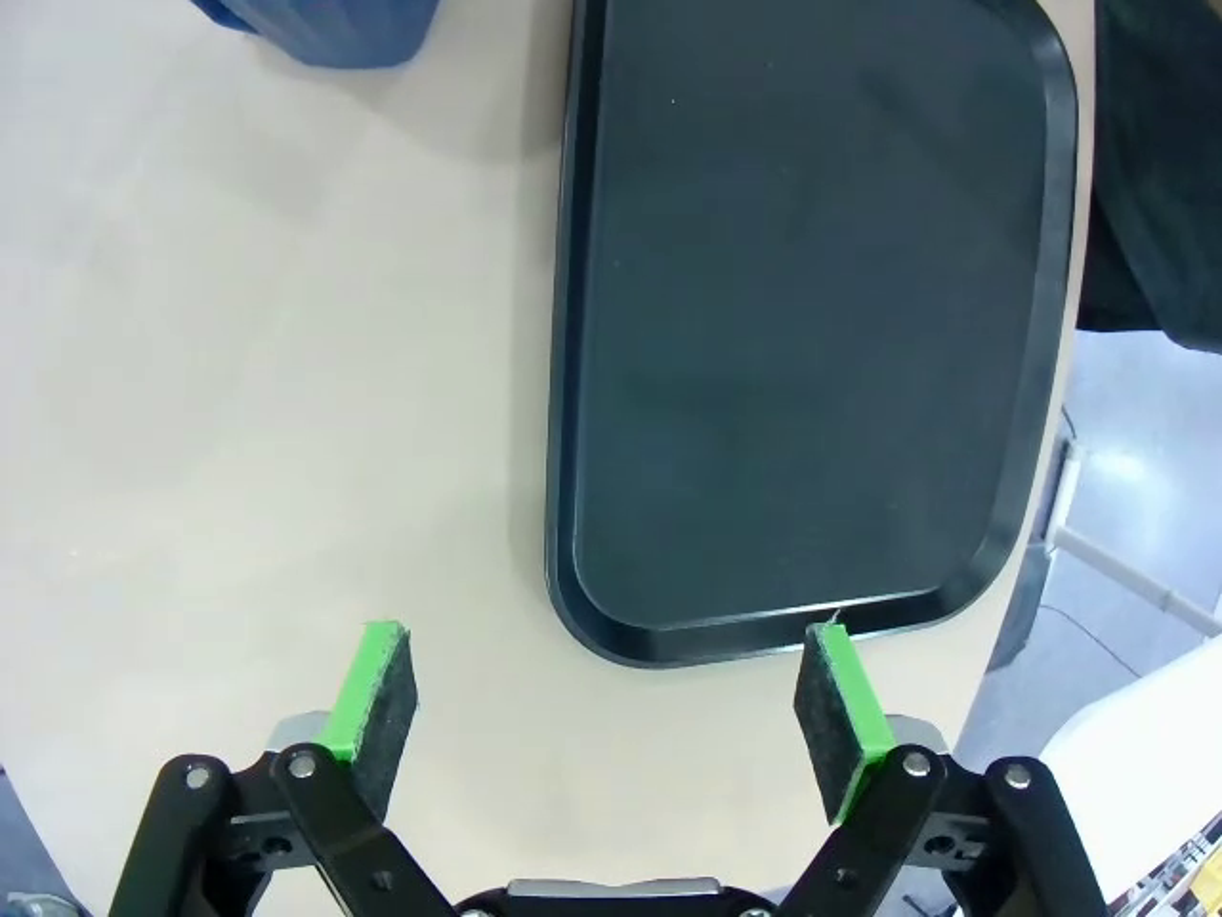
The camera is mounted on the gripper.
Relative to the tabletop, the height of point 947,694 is 0.0 centimetres.
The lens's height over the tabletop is 25.6 centimetres.
